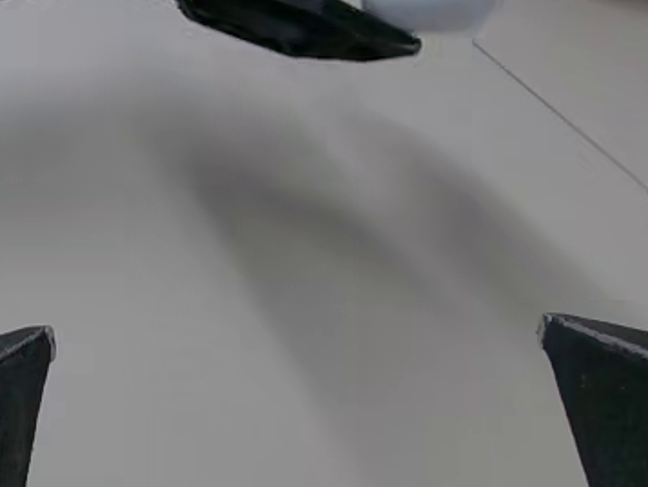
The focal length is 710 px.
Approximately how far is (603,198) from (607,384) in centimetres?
25.7

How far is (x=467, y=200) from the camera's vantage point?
1.063ft

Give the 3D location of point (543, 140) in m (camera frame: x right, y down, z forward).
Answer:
(0.106, -0.050, 0.359)

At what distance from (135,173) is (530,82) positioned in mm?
218

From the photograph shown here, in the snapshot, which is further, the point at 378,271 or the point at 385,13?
the point at 378,271

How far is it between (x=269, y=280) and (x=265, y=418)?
64 millimetres

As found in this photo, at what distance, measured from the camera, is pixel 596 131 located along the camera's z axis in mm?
366

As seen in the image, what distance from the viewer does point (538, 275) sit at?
0.961ft

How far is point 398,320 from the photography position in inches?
10.70

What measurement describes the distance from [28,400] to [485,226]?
0.822 feet

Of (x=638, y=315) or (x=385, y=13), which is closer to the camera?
(x=385, y=13)

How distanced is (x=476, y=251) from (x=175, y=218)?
0.129 m

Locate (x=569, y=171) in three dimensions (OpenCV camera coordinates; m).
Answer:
(0.113, -0.033, 0.342)

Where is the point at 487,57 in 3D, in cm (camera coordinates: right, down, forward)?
(9.2, -10.5, 41.5)

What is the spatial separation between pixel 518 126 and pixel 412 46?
16.7cm

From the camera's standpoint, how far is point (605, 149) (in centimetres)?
35.6

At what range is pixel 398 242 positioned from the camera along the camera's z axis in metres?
0.303

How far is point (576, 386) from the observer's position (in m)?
0.098

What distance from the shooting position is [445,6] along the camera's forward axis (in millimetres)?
190

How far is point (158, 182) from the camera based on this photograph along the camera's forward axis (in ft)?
1.069

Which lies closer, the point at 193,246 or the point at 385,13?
the point at 385,13
